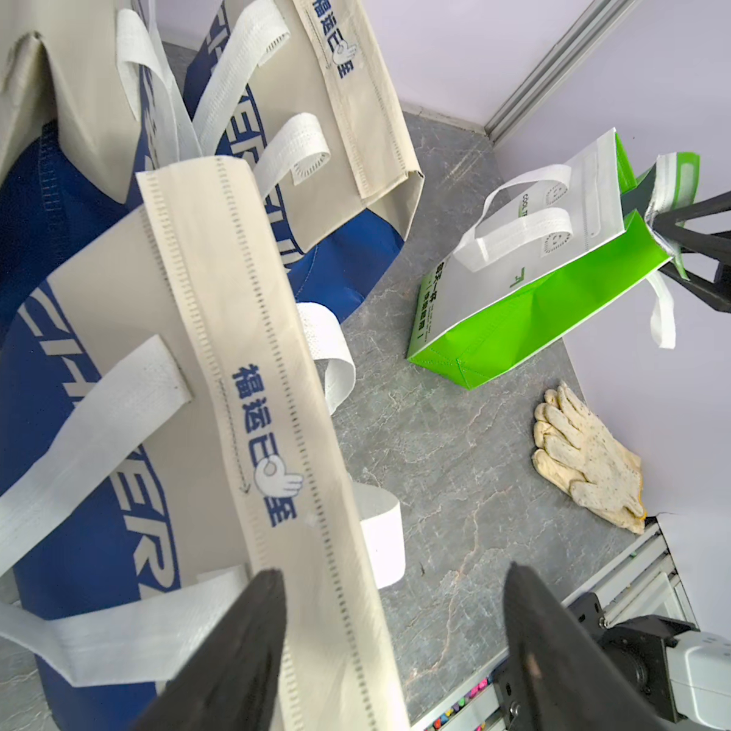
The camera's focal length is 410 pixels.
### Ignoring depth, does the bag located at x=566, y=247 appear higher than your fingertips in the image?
yes

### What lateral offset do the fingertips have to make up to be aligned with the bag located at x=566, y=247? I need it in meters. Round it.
right 0.14m

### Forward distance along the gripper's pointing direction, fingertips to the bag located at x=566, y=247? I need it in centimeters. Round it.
about 27cm

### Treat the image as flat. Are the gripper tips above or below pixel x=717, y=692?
above

